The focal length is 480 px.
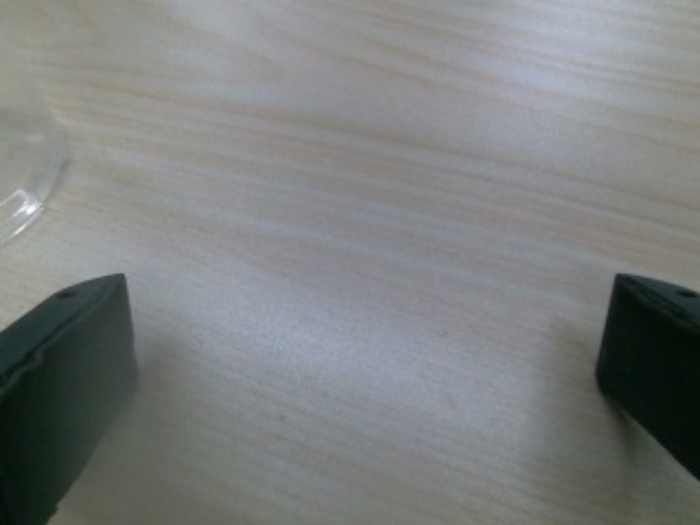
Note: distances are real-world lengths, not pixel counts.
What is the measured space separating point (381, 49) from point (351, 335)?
0.09 m

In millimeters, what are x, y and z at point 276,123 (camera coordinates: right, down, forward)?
(-20, -39, 131)

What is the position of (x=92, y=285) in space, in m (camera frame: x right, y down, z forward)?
(-0.044, 0.004, 0.079)

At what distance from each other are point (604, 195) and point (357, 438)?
8.7cm

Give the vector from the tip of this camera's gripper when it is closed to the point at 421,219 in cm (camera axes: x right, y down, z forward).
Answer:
(1.5, -1.7, 0.6)

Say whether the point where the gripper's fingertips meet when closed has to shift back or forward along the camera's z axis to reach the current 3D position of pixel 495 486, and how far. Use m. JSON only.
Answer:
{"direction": "back", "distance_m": 0.020}

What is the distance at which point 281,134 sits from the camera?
12.9cm

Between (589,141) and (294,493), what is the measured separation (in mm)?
116

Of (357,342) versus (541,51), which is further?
(541,51)

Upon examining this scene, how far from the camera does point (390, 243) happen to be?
4.55 inches

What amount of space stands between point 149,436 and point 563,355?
0.291 feet

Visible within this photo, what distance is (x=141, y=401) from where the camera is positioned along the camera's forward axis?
0.318 ft

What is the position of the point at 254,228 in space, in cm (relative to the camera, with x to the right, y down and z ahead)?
(-2.3, -0.8, 11.6)

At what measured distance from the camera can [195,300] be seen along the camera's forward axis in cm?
10.7

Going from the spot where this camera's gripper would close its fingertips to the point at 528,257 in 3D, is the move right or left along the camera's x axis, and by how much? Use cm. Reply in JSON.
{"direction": "right", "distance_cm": 4.0}

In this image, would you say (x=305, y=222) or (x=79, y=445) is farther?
(x=305, y=222)

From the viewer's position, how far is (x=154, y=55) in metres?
0.14

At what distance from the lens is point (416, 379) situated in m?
0.10

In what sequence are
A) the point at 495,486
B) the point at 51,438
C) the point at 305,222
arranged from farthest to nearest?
1. the point at 305,222
2. the point at 495,486
3. the point at 51,438

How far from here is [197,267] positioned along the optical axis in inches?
4.36

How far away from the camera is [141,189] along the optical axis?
120mm

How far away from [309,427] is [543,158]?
0.300 feet

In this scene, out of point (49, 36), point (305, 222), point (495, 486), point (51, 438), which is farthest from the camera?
point (49, 36)

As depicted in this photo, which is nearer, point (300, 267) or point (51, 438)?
point (51, 438)

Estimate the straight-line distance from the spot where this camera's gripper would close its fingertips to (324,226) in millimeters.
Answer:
18

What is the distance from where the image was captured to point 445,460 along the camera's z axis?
0.10 meters

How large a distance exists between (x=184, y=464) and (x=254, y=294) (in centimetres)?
3.8
